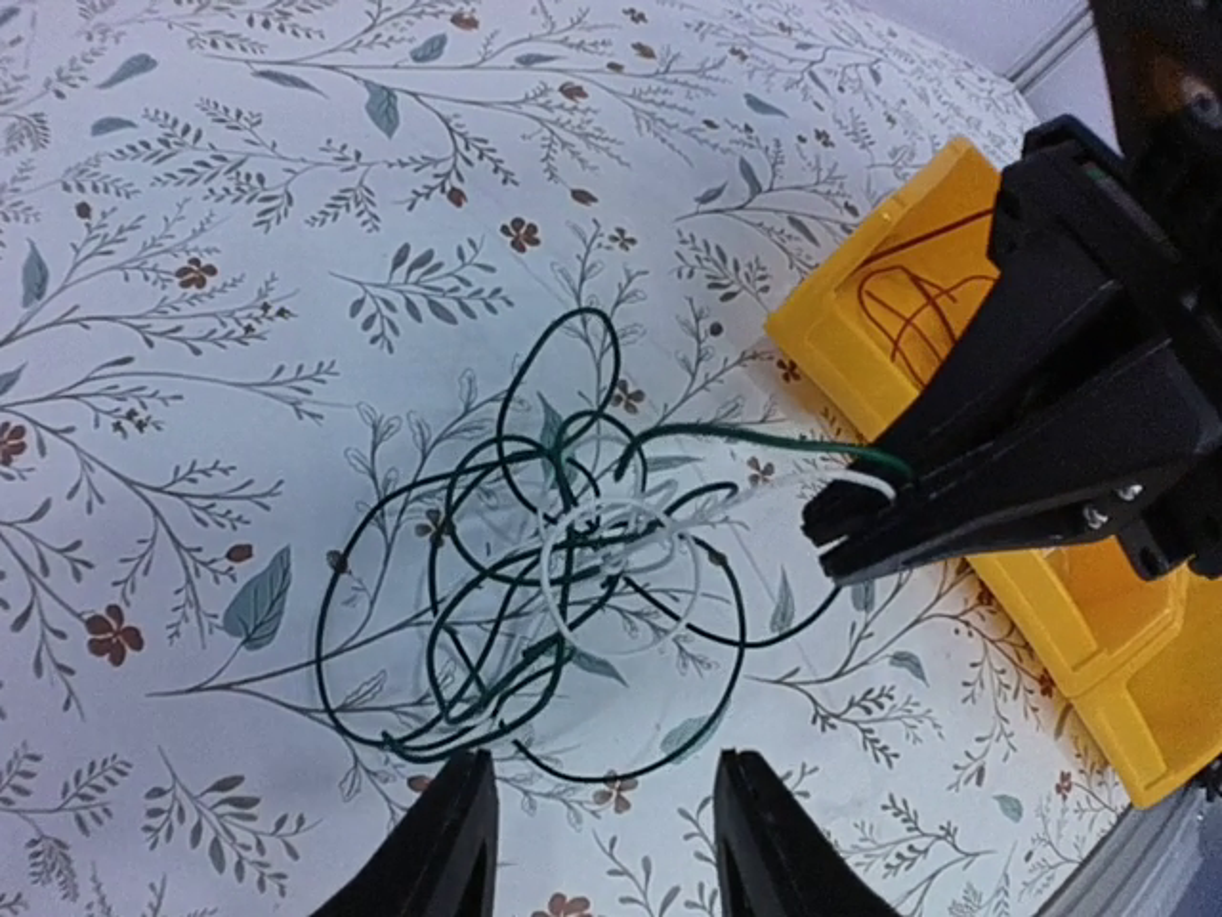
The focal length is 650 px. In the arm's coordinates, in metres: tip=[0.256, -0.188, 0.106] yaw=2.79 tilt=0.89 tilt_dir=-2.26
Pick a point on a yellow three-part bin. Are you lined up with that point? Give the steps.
Yellow three-part bin: pixel (1127, 644)
Where the gripper would land if it went straight down: (478, 737)
Error right in the image ≈ 0.287 m
Error up in the image ≈ 0.014 m
Image right, in the arm's axes = (cos(yaw), sin(yaw)) = (cos(2.79), sin(2.79)) = (-0.939, 0.344)
Image up, in the arm's axes = (-sin(yaw), cos(yaw)) = (-0.344, -0.939)
Move = error right × image right + error up × image up = 0.287 × (-0.939, 0.344) + 0.014 × (-0.344, -0.939) = (-0.274, 0.086) m
New position = tip + move = (0.256, -0.188) + (-0.274, 0.086) = (-0.018, -0.102) m
Distance to move = √((-0.274)² + 0.086²) = 0.287 m
Lined up (within 0.02 m)? 0.287 ≥ 0.02, so no
